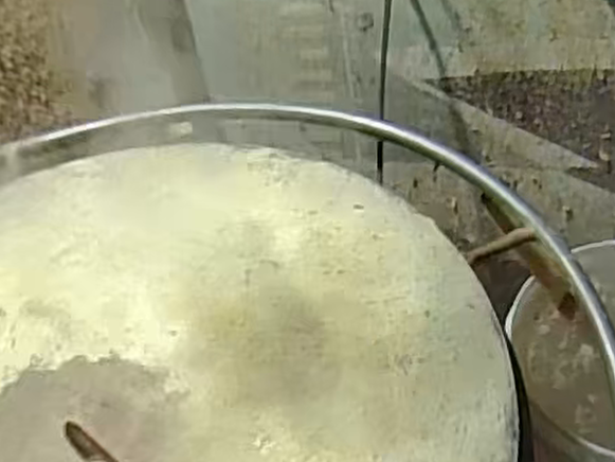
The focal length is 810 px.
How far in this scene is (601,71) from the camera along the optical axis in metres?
0.924

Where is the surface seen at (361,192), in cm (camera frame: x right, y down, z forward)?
(5.5, -3.7, 78.0)

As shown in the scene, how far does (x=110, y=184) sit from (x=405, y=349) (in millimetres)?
355

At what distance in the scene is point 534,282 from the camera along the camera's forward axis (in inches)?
35.12

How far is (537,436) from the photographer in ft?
2.595

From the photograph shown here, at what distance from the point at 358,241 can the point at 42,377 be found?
0.905ft

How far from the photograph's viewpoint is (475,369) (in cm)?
61.6

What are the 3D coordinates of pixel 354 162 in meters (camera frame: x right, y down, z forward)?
(0.068, -0.091, 1.097)

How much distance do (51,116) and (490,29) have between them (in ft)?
1.767

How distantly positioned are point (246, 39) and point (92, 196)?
313 millimetres

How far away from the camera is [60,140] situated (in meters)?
0.967

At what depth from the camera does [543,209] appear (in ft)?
3.462

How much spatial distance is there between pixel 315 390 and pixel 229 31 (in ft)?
1.809

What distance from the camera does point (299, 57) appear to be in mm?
1028

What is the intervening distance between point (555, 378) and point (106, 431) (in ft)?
1.509

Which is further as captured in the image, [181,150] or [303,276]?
[181,150]

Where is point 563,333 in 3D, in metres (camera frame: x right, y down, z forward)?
(0.285, 0.113, 0.862)

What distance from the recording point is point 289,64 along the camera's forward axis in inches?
40.79

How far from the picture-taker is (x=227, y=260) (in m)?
0.744
